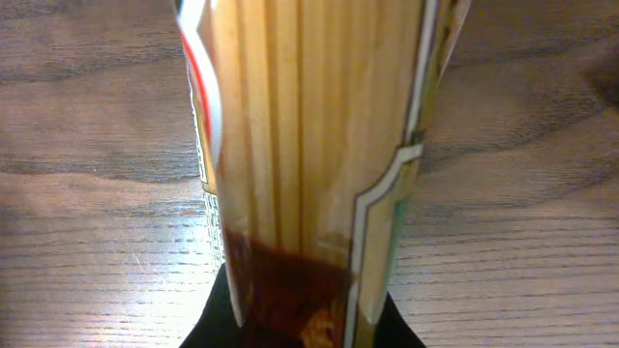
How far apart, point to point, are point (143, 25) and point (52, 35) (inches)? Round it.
Approximately 1 in.
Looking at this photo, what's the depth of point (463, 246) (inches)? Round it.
Approximately 4 in.
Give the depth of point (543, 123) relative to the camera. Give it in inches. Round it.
Approximately 4 in.
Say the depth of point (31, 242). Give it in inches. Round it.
Approximately 5 in.
